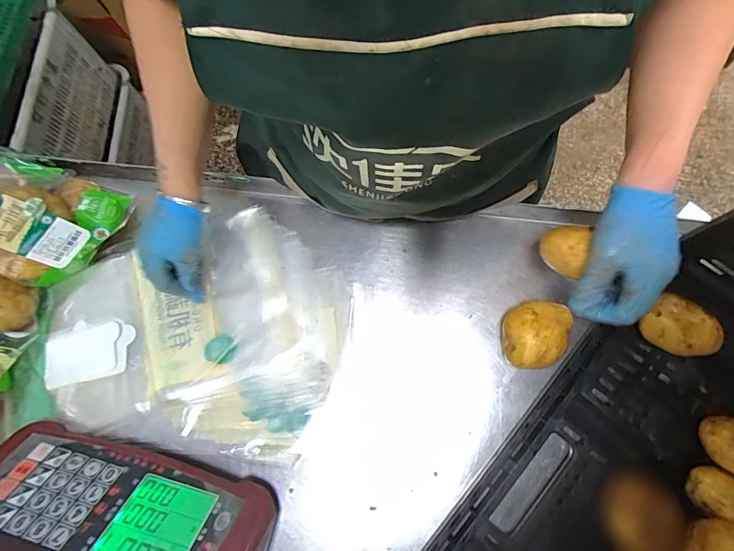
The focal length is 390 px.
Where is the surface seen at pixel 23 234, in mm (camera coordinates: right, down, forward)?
(-383, -47, 460)

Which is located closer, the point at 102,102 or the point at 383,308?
the point at 383,308

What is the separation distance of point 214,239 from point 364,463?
32.8 centimetres

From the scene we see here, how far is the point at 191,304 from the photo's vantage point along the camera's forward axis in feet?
1.657

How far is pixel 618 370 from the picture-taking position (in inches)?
16.53

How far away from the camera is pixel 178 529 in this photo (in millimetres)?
403

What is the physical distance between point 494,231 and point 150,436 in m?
0.484

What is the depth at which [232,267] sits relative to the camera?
1.720 feet

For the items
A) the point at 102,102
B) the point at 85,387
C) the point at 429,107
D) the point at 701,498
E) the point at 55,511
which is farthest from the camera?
the point at 102,102

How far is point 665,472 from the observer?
38.1 cm

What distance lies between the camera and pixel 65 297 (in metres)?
0.528

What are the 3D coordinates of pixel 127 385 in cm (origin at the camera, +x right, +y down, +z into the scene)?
(-28.5, 13.2, 49.0)

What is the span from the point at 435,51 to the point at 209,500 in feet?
1.521

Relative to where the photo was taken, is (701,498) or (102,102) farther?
(102,102)

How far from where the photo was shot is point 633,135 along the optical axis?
12.60 inches

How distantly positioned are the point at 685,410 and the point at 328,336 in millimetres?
399

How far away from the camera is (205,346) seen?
488mm

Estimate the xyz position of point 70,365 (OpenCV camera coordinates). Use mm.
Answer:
(-353, 108, 492)

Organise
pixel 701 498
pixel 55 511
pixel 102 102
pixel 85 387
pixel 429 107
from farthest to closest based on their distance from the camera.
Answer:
pixel 102 102, pixel 85 387, pixel 55 511, pixel 701 498, pixel 429 107

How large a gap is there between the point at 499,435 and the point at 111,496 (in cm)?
41.2

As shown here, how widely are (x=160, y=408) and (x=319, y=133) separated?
1.253 feet

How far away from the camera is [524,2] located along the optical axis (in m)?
0.187

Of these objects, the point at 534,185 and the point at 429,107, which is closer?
the point at 429,107
